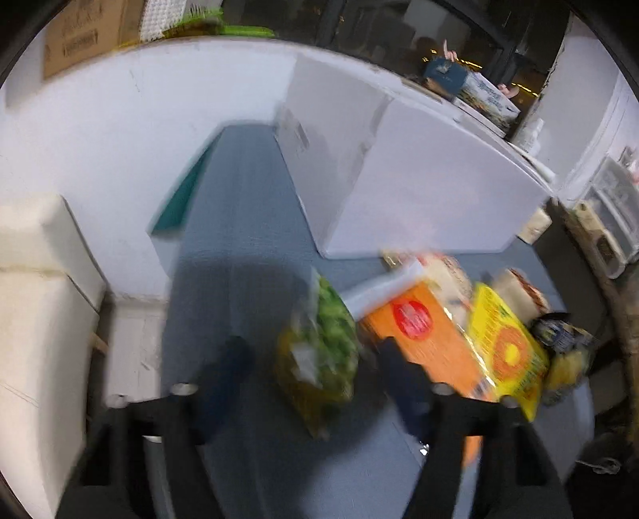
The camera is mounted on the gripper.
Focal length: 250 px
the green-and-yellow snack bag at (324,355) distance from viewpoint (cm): 9.8
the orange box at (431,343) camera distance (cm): 12.8
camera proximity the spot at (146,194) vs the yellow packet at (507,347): yellow packet at (507,347)
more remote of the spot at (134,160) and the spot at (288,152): spot at (134,160)
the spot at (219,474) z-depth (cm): 8.1
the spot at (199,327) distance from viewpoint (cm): 12.3
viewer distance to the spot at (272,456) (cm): 9.4
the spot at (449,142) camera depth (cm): 11.2
